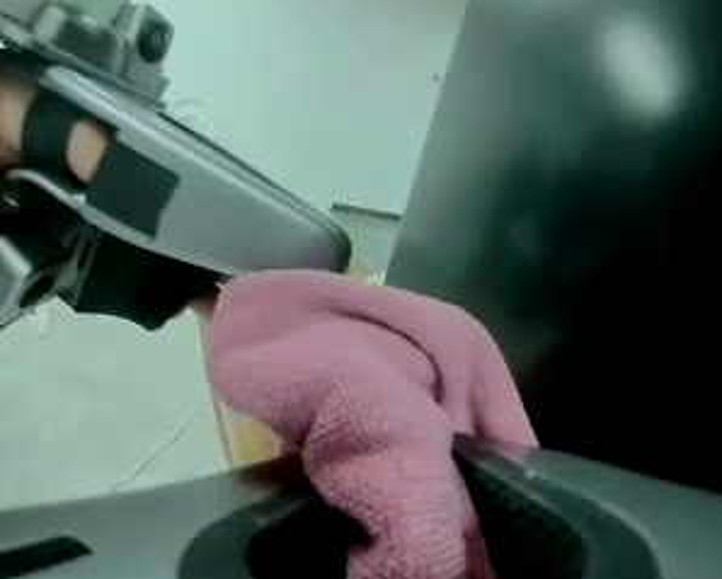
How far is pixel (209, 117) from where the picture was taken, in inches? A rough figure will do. 105in
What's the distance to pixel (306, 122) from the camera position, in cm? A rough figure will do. 299cm
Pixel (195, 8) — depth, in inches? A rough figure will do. 88in
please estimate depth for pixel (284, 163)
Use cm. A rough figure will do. 309cm
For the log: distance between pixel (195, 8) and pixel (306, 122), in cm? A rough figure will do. 128cm
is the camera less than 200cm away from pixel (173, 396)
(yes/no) yes
